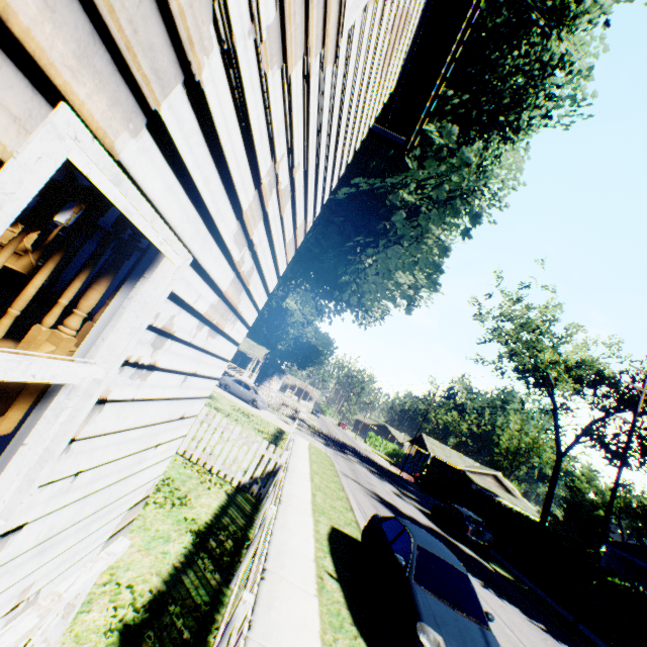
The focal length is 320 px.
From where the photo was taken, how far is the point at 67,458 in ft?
5.68

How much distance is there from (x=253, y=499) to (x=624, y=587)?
17474mm

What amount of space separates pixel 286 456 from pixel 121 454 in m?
7.63

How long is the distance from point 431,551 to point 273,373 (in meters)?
60.0

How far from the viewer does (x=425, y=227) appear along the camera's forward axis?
11844 millimetres

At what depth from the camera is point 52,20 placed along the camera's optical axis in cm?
78

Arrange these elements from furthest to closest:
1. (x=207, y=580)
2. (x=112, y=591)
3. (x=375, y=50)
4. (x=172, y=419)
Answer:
(x=207, y=580), (x=112, y=591), (x=375, y=50), (x=172, y=419)

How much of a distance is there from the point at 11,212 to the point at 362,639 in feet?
24.3

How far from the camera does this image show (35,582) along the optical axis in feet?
6.84

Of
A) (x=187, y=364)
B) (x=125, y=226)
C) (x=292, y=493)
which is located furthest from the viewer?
(x=292, y=493)

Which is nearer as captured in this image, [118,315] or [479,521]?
[118,315]

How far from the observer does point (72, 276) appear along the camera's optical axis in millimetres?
3732

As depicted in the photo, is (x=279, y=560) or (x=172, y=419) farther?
(x=279, y=560)

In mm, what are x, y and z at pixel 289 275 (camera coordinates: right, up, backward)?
(-1484, 2105, -14180)

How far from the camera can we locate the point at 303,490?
12.0m

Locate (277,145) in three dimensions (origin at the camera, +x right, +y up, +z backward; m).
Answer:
(-0.31, 1.22, -2.21)

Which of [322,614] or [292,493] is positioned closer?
[322,614]

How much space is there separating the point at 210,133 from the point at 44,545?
256 centimetres

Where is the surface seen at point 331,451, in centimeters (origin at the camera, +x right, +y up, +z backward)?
(65, -1095, -2770)

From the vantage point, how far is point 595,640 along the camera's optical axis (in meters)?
13.3

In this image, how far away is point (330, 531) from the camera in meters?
9.45

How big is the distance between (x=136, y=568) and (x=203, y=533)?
5.80ft

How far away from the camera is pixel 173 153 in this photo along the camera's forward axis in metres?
1.36
